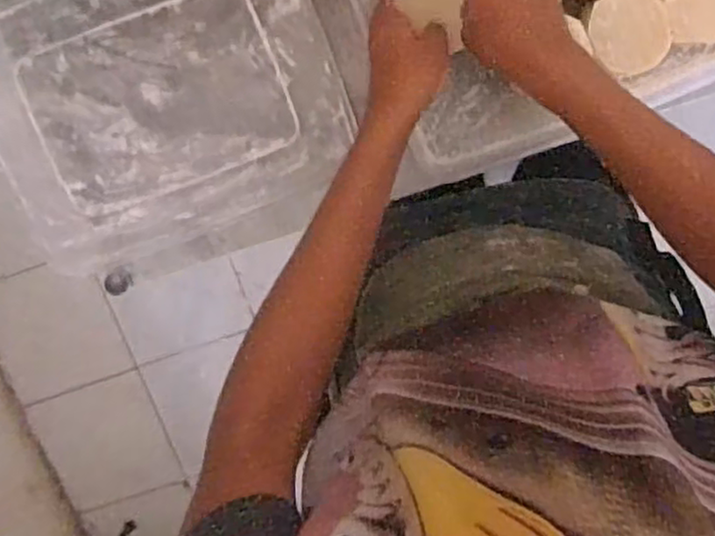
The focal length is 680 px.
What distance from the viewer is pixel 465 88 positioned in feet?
2.309

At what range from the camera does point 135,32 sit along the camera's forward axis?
69.2cm

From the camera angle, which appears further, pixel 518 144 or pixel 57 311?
pixel 57 311

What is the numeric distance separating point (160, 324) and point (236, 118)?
3.409 ft

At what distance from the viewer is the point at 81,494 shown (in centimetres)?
173.2

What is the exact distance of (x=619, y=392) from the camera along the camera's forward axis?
1.134 feet

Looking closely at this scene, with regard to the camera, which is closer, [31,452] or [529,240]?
[529,240]

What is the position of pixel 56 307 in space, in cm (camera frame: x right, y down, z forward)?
(-67.5, 7.8, 167.1)

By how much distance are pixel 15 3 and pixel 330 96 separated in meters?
0.331

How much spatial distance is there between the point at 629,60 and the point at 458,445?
450 mm

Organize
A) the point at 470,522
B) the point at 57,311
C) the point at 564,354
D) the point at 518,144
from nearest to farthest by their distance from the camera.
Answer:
the point at 470,522 < the point at 564,354 < the point at 518,144 < the point at 57,311

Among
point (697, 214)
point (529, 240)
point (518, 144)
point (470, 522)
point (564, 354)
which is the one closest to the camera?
point (470, 522)

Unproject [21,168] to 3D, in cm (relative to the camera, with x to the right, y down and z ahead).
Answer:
(-34.3, -10.7, 74.4)

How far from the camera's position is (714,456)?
0.321 m

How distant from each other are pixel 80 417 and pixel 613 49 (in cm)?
150.2

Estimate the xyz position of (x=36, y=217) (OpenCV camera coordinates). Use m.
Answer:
(-0.331, -0.057, 0.756)

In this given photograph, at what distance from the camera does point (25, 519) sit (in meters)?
1.596

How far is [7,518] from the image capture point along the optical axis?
60.93 inches

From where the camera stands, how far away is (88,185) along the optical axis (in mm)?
743

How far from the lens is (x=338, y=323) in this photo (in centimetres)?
49.3

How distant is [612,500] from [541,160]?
0.447m

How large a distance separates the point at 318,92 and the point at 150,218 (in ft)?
0.723

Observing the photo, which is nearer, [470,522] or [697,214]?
[470,522]
